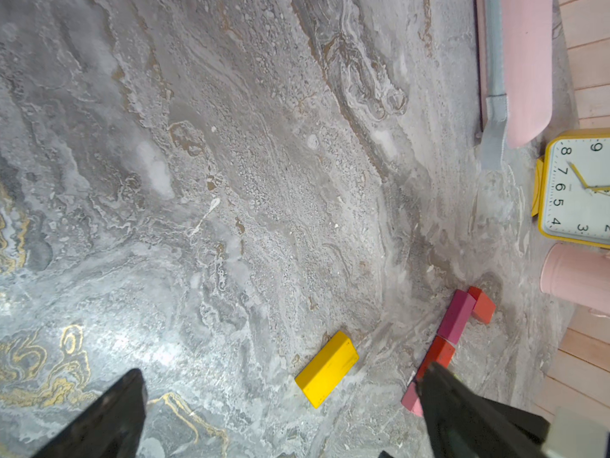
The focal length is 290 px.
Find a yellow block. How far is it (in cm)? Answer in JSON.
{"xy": [323, 372], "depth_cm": 24.8}
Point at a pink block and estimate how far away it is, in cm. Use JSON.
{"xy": [462, 305], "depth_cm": 35.4}
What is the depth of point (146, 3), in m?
0.148
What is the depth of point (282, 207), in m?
0.213
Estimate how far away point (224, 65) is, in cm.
17.4
